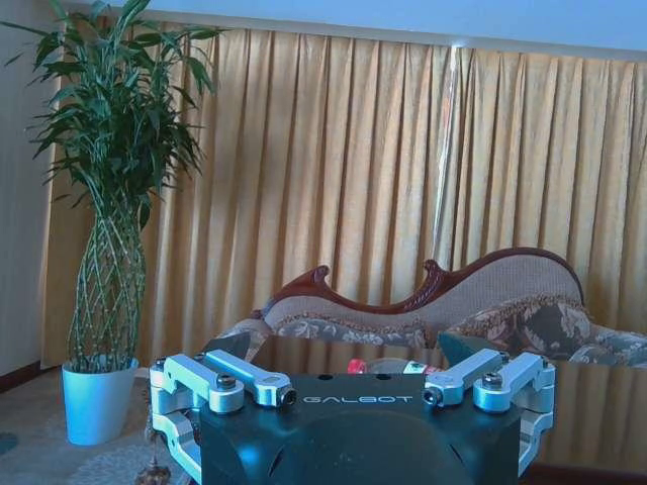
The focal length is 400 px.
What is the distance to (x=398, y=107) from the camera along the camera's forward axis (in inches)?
101.68

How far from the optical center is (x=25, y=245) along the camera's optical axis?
240.4 centimetres

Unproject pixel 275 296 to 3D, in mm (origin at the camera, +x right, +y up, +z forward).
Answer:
(-256, -249, 2042)

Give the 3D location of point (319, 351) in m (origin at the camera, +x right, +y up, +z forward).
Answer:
(-0.011, -0.211, 0.812)

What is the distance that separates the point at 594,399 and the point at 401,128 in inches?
86.44

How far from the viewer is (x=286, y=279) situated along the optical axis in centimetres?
261.8

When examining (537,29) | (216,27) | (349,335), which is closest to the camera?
(349,335)

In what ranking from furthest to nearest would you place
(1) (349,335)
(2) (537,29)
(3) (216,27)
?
(3) (216,27) > (2) (537,29) > (1) (349,335)

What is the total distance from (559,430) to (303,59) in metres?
2.570

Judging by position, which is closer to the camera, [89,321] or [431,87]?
[89,321]

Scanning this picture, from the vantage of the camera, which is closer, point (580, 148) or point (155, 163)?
point (155, 163)

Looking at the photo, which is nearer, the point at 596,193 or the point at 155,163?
the point at 155,163

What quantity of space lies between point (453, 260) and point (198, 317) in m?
1.710

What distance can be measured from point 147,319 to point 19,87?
153.6cm

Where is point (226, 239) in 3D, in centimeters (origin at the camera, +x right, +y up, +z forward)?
(-64.7, 5.3, 261.6)

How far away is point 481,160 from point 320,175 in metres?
1.062

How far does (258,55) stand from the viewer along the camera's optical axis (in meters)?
2.573

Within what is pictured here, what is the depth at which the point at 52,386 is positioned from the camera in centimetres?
240.3

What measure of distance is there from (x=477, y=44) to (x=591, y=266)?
1637mm

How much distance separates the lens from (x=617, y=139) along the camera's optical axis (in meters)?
2.616

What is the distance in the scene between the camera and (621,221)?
2595mm

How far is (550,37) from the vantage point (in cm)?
224.4

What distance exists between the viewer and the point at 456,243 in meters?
2.611
